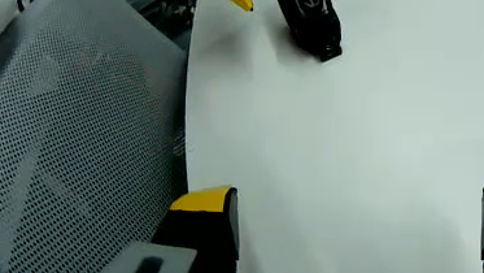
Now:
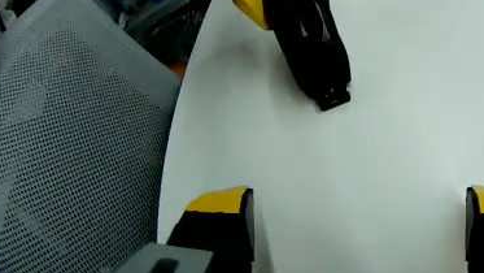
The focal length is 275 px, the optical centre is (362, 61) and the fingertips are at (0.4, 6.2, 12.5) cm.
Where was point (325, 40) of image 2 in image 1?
[324, 12]
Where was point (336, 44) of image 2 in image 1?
[332, 15]
